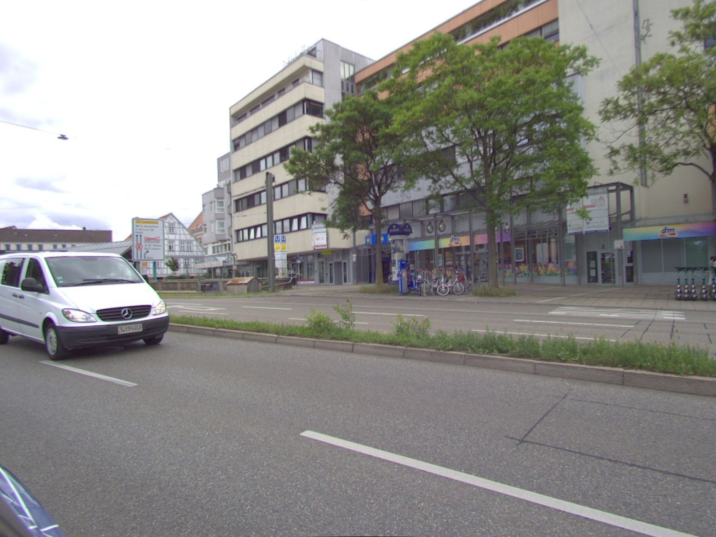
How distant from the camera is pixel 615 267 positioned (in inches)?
1077

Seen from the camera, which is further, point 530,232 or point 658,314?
point 530,232

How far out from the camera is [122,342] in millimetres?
9356

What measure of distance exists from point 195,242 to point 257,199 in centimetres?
2491

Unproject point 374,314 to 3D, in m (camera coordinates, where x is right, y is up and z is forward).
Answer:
(0.59, -1.61, 16.04)

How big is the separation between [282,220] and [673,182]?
3519 cm

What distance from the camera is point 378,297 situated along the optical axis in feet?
78.8

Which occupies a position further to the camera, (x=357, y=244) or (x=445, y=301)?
(x=357, y=244)

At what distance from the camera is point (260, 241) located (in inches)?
2069

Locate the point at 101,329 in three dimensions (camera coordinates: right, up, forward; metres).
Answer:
(-4.62, -1.06, 8.15)

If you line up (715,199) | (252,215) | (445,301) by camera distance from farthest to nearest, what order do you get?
(252,215) → (715,199) → (445,301)

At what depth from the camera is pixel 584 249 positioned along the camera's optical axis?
28.9m

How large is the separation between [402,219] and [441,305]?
2269 cm

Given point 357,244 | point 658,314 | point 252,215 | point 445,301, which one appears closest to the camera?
point 658,314

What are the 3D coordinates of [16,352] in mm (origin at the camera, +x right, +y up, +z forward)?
(-6551, -1567, 8716)

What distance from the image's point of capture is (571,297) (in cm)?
2028

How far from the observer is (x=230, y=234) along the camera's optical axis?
60.6 metres

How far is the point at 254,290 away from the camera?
3077 cm

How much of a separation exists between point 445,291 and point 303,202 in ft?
86.2

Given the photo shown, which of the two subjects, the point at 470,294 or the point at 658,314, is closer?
the point at 658,314

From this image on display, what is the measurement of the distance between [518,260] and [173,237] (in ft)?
195

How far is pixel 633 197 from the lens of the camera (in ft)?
86.5

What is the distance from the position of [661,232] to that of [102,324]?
26.4 metres
